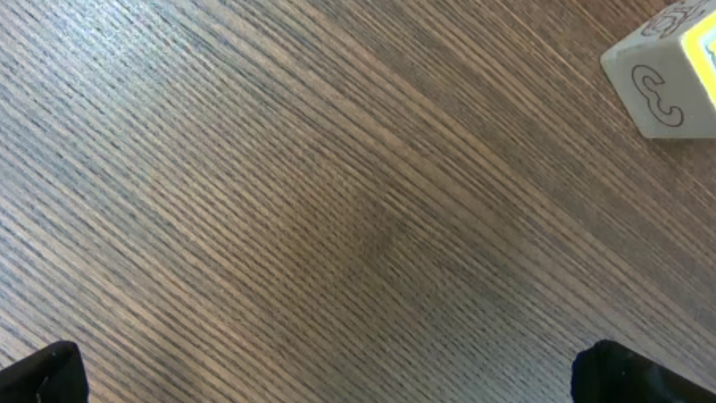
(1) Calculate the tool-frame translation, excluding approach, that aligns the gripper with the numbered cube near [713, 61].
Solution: Right by 3.7 in; up by 1.8 in.
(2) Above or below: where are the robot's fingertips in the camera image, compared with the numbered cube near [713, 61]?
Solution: Below.
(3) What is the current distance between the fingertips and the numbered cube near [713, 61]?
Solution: Approx. 4.7 in.
